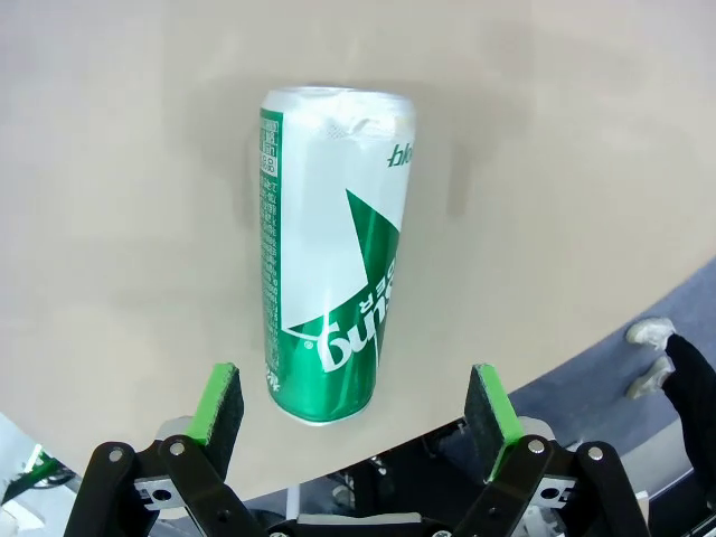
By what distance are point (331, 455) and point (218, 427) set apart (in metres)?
0.18

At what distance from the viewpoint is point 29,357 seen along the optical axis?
0.666 feet

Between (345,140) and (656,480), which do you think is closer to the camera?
(345,140)

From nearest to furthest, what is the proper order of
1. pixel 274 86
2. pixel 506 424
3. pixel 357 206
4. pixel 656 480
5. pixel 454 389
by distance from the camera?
pixel 506 424 < pixel 357 206 < pixel 274 86 < pixel 454 389 < pixel 656 480

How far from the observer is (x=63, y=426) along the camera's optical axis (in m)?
0.24

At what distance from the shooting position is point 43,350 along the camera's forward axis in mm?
201

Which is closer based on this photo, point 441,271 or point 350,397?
point 350,397

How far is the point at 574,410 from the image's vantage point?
1.62 metres

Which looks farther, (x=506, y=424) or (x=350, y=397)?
(x=350, y=397)

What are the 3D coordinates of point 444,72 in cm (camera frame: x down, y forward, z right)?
(-8.4, 14.8, 3.4)

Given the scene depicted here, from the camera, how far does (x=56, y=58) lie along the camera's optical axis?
0.12 metres

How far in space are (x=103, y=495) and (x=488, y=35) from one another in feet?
0.65

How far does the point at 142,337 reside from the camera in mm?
200

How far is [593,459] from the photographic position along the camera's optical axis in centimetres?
8.3

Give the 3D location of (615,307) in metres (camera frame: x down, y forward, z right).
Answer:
(0.019, 0.217, 0.160)

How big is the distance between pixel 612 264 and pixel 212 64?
22.7 cm

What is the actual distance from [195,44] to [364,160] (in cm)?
9.1

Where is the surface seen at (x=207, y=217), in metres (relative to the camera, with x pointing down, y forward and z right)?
(-0.027, 0.171, -0.068)

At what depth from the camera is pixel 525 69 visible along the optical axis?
14.8cm

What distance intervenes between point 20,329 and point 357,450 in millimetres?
242

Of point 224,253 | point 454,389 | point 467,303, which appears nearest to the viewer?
point 224,253

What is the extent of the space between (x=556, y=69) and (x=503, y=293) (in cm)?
11.6

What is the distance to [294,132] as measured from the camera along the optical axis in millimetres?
111
